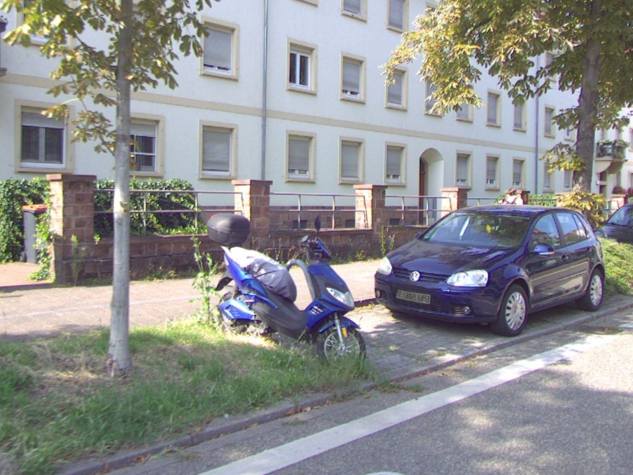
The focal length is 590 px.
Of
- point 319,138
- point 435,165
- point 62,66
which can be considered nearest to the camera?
point 62,66

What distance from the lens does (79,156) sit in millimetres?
14423

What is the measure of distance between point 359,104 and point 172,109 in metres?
8.36

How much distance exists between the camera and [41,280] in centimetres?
852

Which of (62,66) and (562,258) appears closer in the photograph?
(62,66)

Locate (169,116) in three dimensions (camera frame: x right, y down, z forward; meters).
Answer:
(-4.17, -3.30, 16.34)

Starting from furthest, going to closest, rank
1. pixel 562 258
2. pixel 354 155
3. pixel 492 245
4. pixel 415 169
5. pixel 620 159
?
pixel 620 159 → pixel 415 169 → pixel 354 155 → pixel 562 258 → pixel 492 245

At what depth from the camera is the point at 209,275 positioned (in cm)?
631

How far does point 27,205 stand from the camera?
34.2 ft

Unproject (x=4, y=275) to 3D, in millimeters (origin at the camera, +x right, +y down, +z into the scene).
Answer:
(-4913, 594, 8860)

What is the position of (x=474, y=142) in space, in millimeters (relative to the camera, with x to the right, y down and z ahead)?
(7235, -4301, 28746)

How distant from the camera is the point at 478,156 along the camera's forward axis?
29065 mm

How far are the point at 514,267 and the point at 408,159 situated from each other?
17.9 meters

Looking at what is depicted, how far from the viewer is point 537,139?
33464mm

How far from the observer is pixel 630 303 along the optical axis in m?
10.1

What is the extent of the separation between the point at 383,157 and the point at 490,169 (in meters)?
8.64

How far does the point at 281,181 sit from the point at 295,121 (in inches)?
82.4

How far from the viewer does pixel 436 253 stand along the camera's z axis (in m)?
7.67

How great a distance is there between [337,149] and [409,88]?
517 centimetres

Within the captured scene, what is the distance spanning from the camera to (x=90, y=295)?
7648 mm

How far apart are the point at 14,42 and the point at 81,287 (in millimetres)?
4388

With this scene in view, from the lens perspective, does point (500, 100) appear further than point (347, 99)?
Yes
